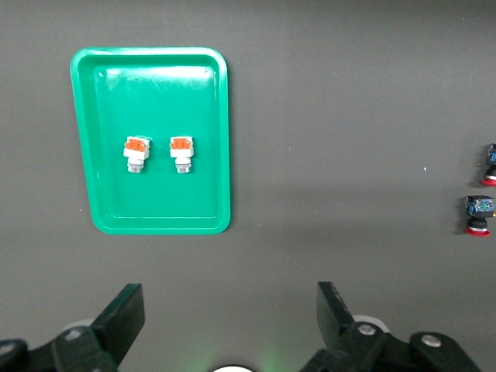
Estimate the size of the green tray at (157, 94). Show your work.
Physical size ~ 33.1 cm
Edge pixels: (148, 48), (152, 233)
Apparent size = sqrt((152 - 148)**2 + (233 - 48)**2) = 185 px
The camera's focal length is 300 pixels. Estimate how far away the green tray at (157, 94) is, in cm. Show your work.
Depth = focal length * physical size / apparent size = 300 * 33.1 / 185 = 53.7 cm
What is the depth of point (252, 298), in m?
0.646
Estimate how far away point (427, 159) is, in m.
0.566
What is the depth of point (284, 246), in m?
0.614
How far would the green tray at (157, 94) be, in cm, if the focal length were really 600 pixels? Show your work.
Depth = focal length * physical size / apparent size = 600 * 33.1 / 185 = 107.4 cm
